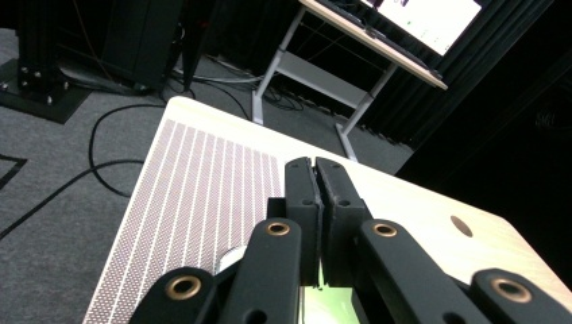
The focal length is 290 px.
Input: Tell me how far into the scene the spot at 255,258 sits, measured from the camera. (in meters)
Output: About 0.06 meters
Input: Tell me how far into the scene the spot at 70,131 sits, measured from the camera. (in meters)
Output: About 1.11 meters
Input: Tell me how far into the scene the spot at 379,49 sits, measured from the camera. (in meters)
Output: About 1.54 meters
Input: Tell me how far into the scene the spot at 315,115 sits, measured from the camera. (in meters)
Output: About 2.42 meters
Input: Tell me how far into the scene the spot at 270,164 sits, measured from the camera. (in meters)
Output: About 0.40 meters
